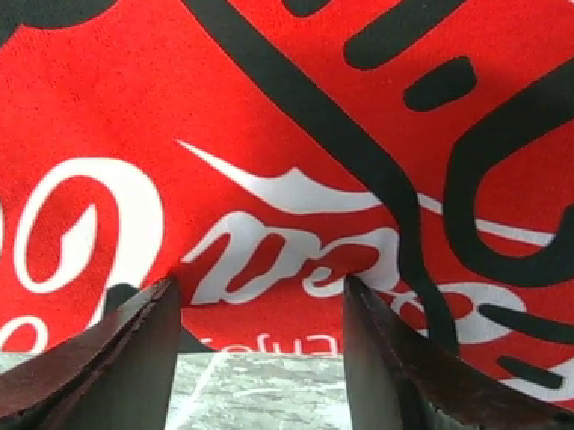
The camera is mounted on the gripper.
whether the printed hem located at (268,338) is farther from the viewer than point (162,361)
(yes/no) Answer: yes
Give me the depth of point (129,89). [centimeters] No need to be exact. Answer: 12cm
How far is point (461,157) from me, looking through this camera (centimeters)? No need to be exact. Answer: 11cm
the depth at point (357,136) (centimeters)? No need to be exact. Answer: 11cm
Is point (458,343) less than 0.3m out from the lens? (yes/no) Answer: yes
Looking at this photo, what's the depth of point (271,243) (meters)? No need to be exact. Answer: 0.13m
